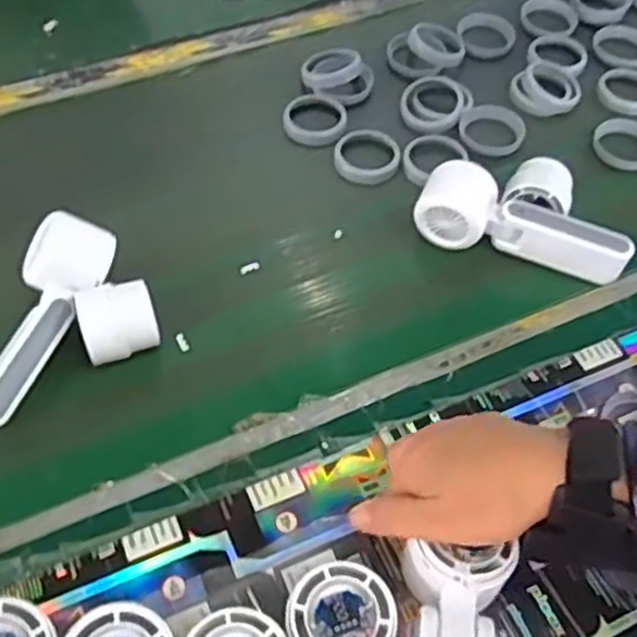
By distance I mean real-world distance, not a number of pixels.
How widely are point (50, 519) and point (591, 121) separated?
0.59 meters

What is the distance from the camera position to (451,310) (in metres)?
0.62

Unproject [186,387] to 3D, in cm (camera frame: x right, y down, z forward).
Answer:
(-9.7, 5.1, 56.6)

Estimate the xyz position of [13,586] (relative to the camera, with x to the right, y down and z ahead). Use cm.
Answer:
(-17.7, 15.5, 44.8)

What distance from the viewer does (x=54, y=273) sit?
553 mm

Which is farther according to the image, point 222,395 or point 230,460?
point 222,395

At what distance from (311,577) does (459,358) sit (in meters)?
0.21

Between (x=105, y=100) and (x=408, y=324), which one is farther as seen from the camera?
(x=105, y=100)

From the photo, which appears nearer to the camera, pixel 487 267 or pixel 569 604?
pixel 569 604

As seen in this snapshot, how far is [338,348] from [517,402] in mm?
145

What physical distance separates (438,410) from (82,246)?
28.1 cm

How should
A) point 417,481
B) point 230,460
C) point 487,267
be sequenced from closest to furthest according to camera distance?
point 417,481, point 230,460, point 487,267

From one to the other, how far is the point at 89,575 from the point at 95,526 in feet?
0.10

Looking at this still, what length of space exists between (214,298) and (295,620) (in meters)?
0.27

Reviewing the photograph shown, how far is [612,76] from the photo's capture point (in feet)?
2.49

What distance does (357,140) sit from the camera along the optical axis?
2.285ft

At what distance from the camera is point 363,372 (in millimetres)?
601

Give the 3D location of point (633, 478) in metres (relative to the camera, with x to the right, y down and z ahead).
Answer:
(0.148, 0.075, 0.356)

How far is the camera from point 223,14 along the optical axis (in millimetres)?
800

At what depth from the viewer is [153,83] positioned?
756 mm

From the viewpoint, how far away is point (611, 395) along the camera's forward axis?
1.767 feet

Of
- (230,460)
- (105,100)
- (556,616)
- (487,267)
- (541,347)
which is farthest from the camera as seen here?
(105,100)

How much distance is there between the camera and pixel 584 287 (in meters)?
0.61
